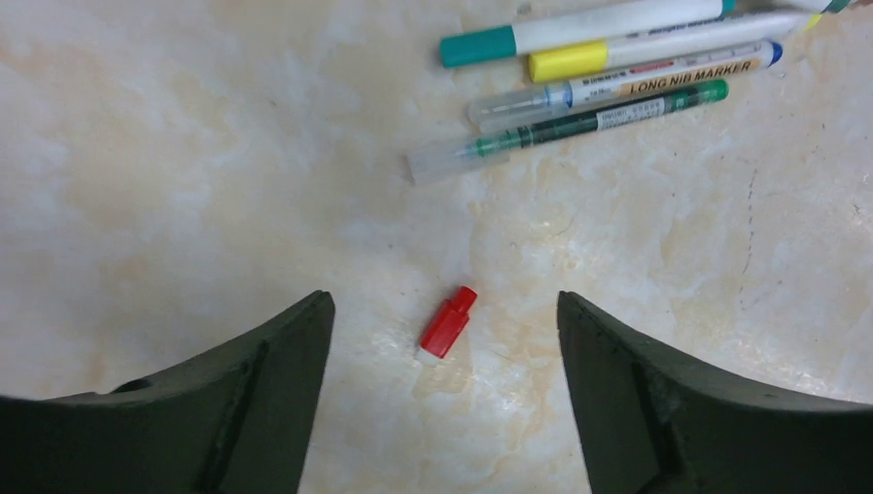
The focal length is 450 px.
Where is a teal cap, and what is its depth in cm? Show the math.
Position in the image: (486, 45)
Opposite edges: (441, 53), (514, 40)
Span in pixels = √((514 - 441)² + (53 - 40)²) = 74 px
Actual span ≈ 3.0 cm
Distance = focal length × actual span / span in pixels = 450 × 3.0 / 74 = 18.2 cm
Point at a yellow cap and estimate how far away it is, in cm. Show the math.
Position in the image: (573, 61)
Opposite edges: (529, 69), (607, 54)
Span in pixels = √((607 - 529)² + (69 - 54)²) = 79 px
Actual span ≈ 3.3 cm
Distance = focal length × actual span / span in pixels = 450 × 3.3 / 79 = 18.8 cm
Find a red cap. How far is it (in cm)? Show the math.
Position in the image: (444, 329)
Opposite edges: (429, 352), (470, 289)
Span in pixels = √((470 - 429)² + (352 - 289)²) = 75 px
Actual span ≈ 3.4 cm
Distance = focal length × actual span / span in pixels = 450 × 3.4 / 75 = 20.4 cm
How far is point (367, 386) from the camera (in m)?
0.22
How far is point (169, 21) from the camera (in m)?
0.19
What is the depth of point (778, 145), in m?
0.20
